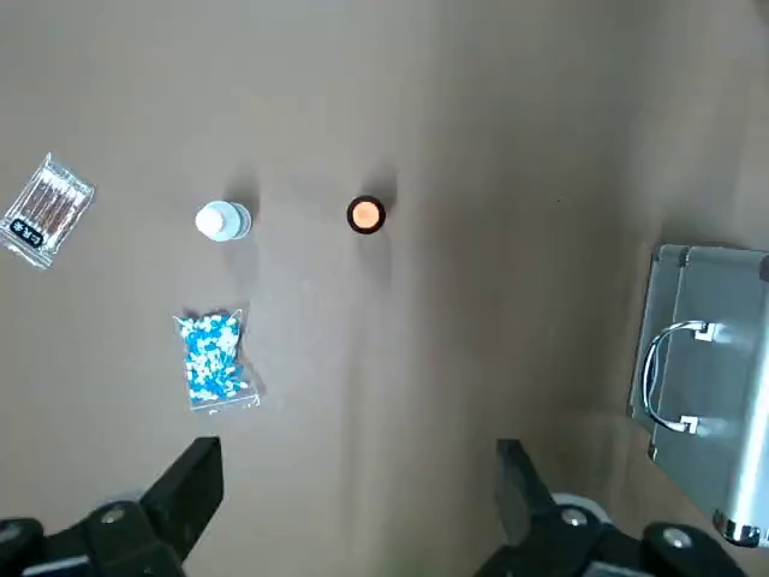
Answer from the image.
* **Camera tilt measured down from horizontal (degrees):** 81
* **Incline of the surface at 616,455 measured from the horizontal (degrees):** 0
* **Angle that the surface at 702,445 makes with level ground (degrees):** 83
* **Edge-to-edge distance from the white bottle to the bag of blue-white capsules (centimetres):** 9.5
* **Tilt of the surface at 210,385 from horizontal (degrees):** 5
